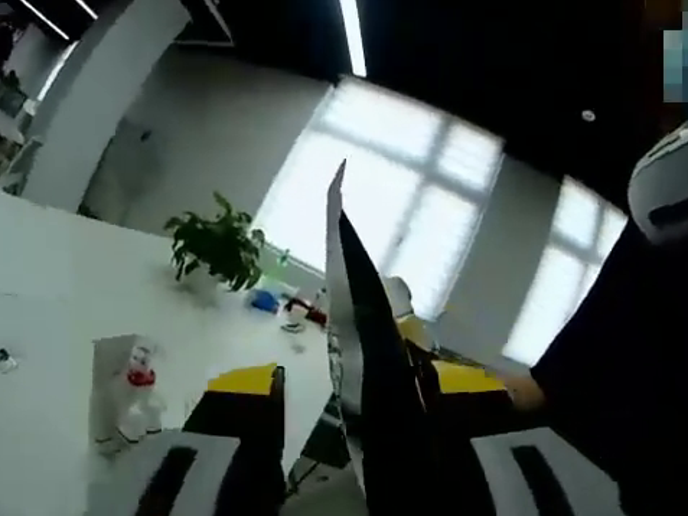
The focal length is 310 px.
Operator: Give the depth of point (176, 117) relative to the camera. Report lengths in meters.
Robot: 2.698 m.
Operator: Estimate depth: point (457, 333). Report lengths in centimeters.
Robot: Somewhere near 228.2 cm.
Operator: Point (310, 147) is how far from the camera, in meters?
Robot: It's 2.614 m away.
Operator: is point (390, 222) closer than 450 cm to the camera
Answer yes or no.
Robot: Yes
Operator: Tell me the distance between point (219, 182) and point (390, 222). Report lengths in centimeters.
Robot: 159.2 cm or so.
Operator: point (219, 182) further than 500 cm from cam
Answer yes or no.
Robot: No
